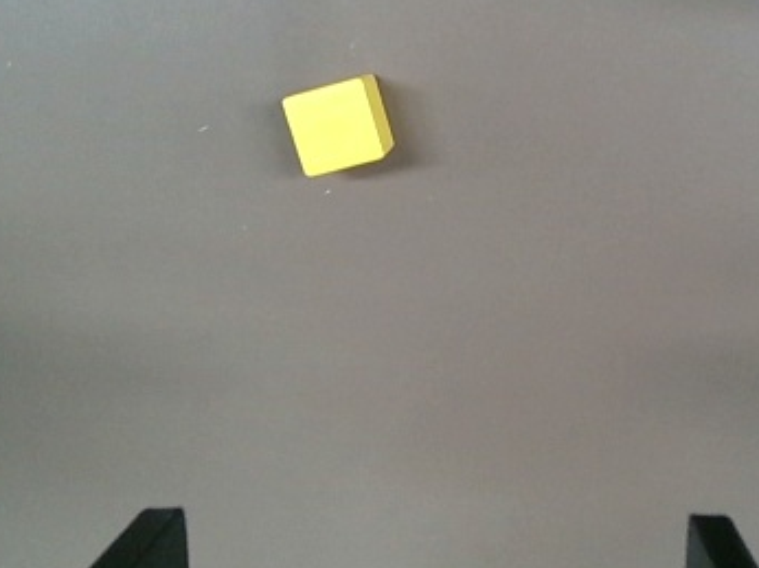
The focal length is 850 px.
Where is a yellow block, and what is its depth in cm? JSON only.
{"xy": [336, 119], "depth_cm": 50.1}
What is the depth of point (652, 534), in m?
0.610
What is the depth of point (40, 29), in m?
0.537
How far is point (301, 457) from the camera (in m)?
0.603
